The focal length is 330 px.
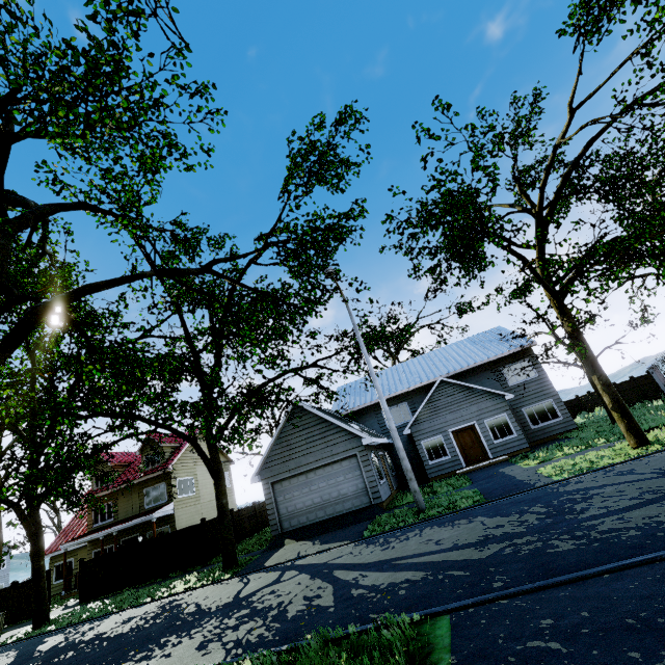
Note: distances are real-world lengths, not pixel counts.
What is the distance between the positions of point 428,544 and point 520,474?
7.26 meters

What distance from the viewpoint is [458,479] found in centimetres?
1711

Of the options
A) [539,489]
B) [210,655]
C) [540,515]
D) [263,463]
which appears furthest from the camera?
[263,463]

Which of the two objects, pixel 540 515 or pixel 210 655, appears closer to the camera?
pixel 210 655

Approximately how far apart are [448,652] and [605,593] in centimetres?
202

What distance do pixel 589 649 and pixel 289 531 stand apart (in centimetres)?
1591

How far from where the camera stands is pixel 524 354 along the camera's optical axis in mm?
23047

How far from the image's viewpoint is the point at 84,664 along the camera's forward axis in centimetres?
806

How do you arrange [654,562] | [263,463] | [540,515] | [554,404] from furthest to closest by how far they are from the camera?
[554,404] > [263,463] > [540,515] > [654,562]

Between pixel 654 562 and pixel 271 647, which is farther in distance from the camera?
pixel 271 647

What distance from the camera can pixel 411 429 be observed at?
21.3m

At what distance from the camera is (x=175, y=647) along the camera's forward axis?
713 centimetres

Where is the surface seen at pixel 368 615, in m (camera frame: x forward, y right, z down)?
(5.62, 0.61, 4.79)

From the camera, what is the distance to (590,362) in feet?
40.6

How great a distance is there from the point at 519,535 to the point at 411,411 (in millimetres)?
17654

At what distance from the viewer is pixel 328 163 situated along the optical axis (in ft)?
45.0

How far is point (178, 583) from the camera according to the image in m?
14.2

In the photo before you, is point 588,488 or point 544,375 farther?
point 544,375

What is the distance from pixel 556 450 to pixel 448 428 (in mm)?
6140

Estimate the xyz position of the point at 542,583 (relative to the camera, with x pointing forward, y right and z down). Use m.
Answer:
(4.69, 2.97, 3.54)

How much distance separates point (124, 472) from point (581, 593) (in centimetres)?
3217

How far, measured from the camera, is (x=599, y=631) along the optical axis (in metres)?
3.32

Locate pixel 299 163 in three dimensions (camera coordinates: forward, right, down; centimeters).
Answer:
(1389, -137, -705)
